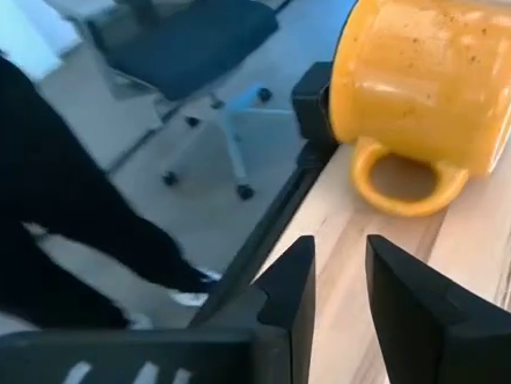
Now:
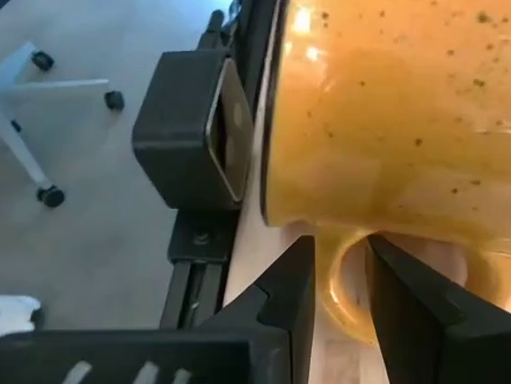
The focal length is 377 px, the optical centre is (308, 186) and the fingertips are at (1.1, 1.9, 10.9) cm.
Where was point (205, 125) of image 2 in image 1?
[322, 90]
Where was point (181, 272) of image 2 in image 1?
[296, 173]
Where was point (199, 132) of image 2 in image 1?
[318, 92]
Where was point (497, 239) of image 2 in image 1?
[444, 157]
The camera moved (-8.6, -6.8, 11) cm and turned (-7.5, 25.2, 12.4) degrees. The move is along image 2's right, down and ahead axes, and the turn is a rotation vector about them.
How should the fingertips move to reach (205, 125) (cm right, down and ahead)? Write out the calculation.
Same point in image 1: (322, 90)
Lens distortion: small
Corrected for the turn = (322, 90) rotated by (7.5, -25.2, -12.4) degrees = (114, 41)
Disparity in x = 114 - 205 = -91 px
Pixels from centre = 114 - 308 = -194 px
Depth = (focal length * move right - pixels from centre * move ahead) / disparity = (377 * (-8.6) - (-194) * 11) / (-91) = (-3242.2 - (-2134)) / (-91) = -1108.2 / (-91) = 12.2 cm
Right of the camera = (x - centre x) * depth / focal length = (205 - 308) * 12.2 / 377 = -3.3 cm
Down from the camera = (y - centre y) * depth / focal length = (125 - 186) * 12.2 / 377 = -2.0 cm
Offset = (right, down, depth) - fingertips = (-3.3, -2.0, 12.2) - (1.1, 1.9, 10.9) = (-4.4, -3.9, 1.3) cm
Between the fingers? no
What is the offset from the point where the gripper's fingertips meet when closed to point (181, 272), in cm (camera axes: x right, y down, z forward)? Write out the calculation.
Same point in image 1: (296, 173)
Lens distortion: small
Corrected for the turn = (296, 173) rotated by (7.5, -25.2, -12.4) degrees = (106, 141)
Disparity in y = 141 - 272 = -131 px
Pixels from centre = 141 - 186 = -45 px
Depth = (focal length * move down - pixels from centre * move ahead) / disparity = (377 * (-6.8) - (-45) * 11) / (-131) = (-2563.6 - (-495)) / (-131) = -2068.6 / (-131) = 15.8 cm
Right of the camera = (x - centre x) * depth / focal length = (181 - 308) * 15.8 / 377 = -5.3 cm
Down from the camera = (y - centre y) * depth / focal length = (272 - 186) * 15.8 / 377 = 3.6 cm
Offset = (right, down, depth) - fingertips = (-5.3, 3.6, 15.8) - (1.1, 1.9, 10.9) = (-6.4, 1.7, 4.9) cm
Between the fingers? no
